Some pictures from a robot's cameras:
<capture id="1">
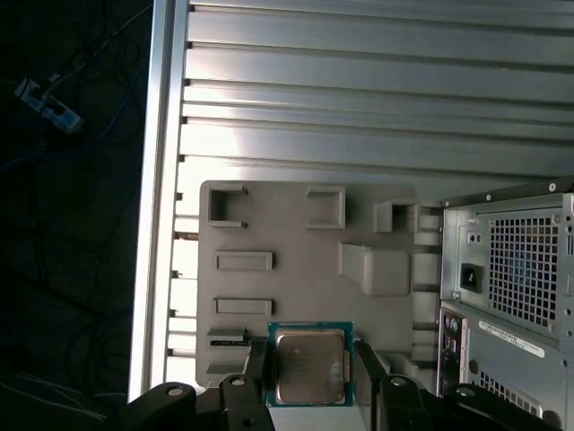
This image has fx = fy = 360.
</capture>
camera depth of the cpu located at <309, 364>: 6.0 inches.
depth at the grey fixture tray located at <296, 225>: 14.1 inches.
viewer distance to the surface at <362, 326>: 14.1 inches.
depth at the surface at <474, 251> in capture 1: 12.8 inches.
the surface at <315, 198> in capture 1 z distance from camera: 14.1 inches.
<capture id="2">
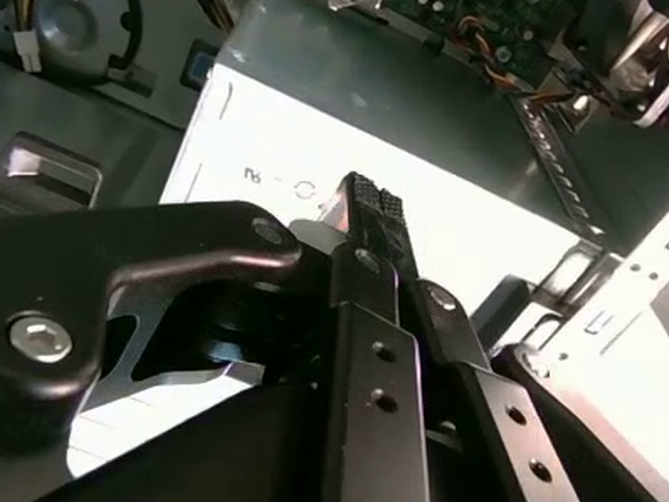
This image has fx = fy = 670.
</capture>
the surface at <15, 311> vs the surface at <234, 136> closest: The surface at <15, 311>.
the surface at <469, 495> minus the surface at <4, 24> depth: -9.5 inches.
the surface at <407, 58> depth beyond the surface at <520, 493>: 8.5 inches.
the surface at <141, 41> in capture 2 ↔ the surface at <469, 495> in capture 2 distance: 12.2 inches.
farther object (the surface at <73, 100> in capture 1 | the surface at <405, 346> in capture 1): The surface at <73, 100> in capture 1.
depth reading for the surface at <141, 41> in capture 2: 13.4 inches.
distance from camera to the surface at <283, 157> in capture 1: 14.5 inches.
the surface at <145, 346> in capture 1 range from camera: 14.1 inches.
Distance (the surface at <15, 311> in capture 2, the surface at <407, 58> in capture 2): 9.9 inches.
